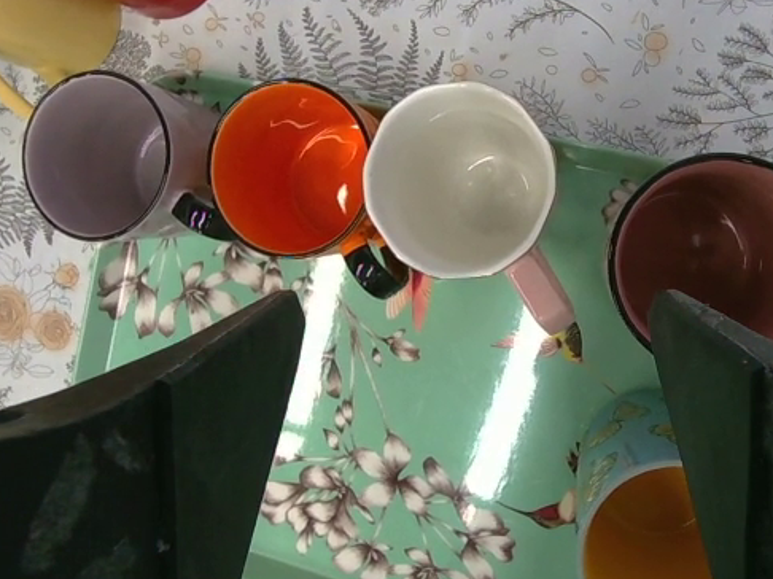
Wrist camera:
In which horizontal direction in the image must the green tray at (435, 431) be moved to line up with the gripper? right
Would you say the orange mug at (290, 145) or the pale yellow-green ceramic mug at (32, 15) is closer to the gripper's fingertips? the orange mug
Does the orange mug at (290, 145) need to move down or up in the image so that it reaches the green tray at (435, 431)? down
